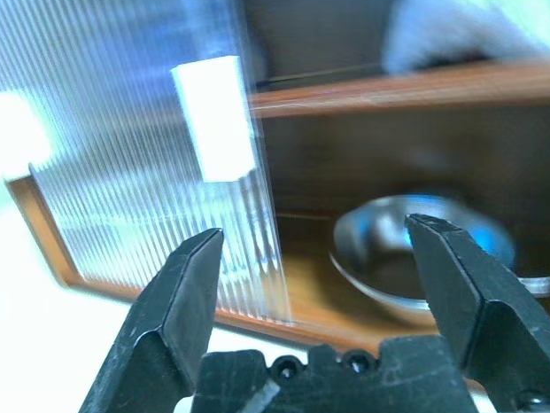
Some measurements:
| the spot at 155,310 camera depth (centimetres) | 7.2 |
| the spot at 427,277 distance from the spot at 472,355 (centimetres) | 2.7 |
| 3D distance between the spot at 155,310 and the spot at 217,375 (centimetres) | 2.0 |
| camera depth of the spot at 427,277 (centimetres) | 9.8 |
